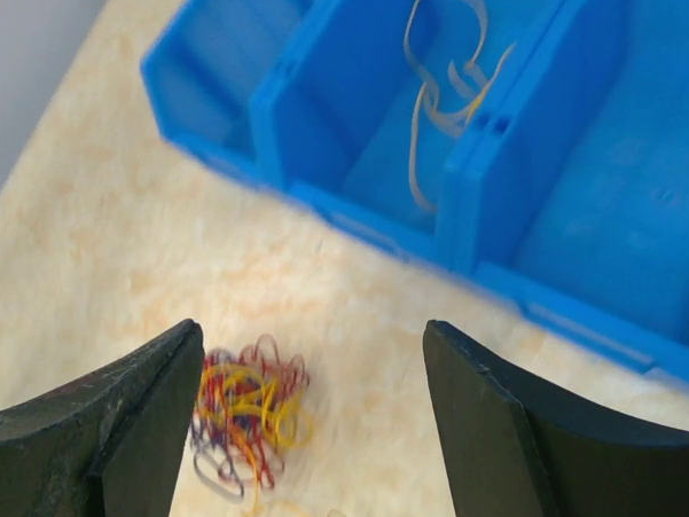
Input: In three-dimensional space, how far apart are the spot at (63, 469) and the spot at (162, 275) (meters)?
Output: The segment joining the spot at (63, 469) and the spot at (162, 275) has a length of 0.417 meters.
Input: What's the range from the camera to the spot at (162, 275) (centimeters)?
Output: From the viewpoint of this photo, the spot at (162, 275) is 46.2 centimeters away.
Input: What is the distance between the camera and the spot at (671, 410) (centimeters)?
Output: The depth of the spot at (671, 410) is 27.1 centimeters.
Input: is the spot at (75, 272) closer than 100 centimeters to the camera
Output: yep
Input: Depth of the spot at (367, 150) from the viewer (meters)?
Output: The distance between the lens and the spot at (367, 150) is 0.417 meters.
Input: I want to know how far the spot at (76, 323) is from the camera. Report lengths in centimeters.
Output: The estimated depth of the spot at (76, 323) from the camera is 48.5 centimeters.
